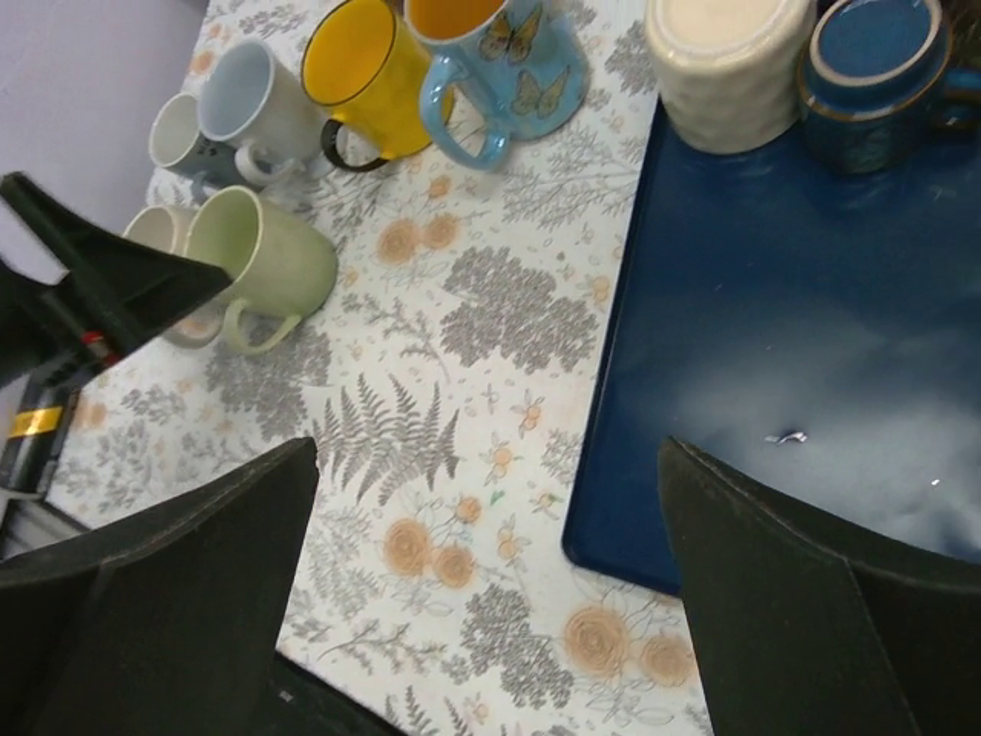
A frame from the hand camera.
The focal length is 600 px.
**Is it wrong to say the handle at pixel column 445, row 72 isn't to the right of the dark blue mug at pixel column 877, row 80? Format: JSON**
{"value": "no"}

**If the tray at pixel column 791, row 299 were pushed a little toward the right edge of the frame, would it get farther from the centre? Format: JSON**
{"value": "yes"}

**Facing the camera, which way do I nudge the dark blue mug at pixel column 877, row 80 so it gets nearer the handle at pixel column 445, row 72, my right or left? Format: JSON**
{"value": "right"}

